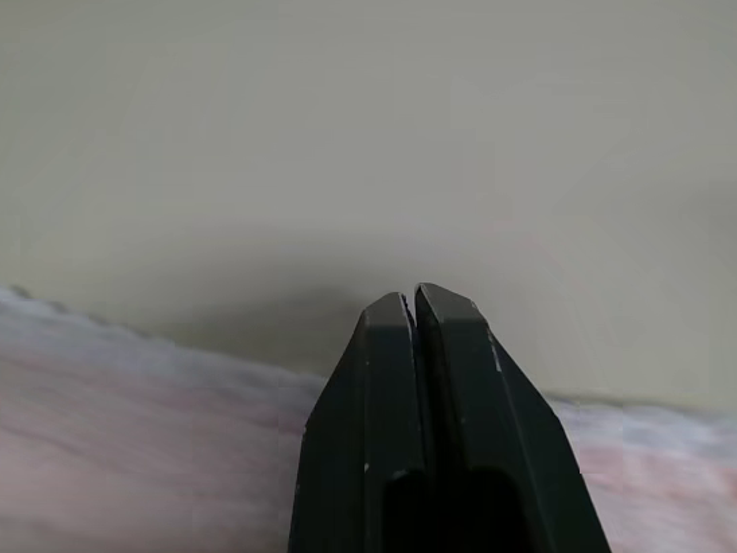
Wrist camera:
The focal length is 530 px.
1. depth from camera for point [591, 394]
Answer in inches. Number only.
3.8
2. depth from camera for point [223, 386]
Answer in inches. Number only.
3.9
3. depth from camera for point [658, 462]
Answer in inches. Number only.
3.7
